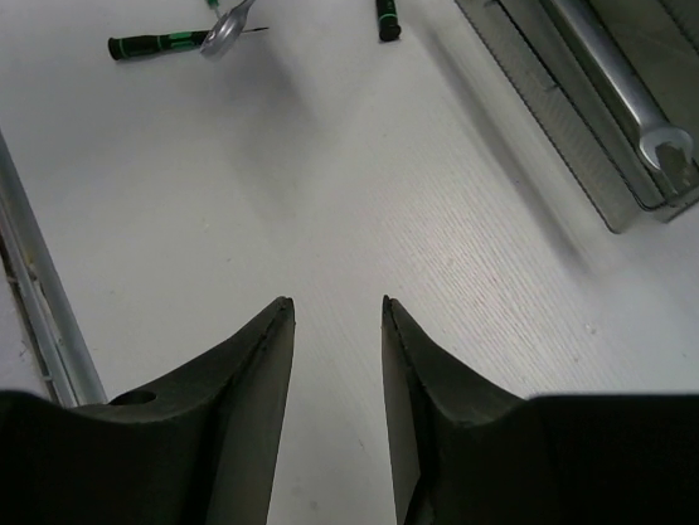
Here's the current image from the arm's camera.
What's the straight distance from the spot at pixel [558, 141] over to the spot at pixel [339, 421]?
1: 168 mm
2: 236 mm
2
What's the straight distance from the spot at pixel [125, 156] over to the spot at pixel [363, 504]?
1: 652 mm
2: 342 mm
2
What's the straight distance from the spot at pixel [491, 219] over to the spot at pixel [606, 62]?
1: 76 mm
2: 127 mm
2
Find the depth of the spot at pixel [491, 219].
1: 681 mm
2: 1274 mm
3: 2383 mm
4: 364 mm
4
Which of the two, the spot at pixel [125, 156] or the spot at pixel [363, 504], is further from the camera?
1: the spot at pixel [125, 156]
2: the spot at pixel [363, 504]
1
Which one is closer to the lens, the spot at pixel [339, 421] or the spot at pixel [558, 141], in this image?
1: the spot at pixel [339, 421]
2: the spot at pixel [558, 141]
2
